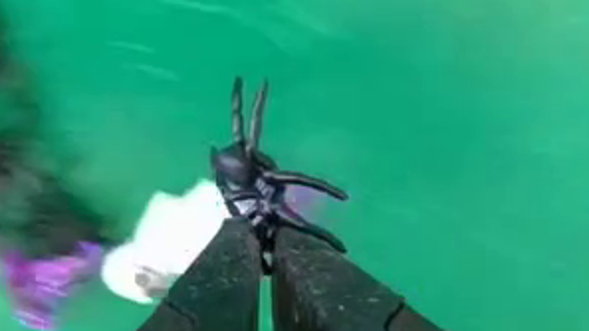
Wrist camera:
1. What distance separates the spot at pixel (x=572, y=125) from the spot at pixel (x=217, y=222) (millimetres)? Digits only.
87
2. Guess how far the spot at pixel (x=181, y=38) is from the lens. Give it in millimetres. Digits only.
144
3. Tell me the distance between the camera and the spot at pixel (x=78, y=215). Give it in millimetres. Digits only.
153
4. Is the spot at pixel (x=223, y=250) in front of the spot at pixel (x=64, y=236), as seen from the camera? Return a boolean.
true
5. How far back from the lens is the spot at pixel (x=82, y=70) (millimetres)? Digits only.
143
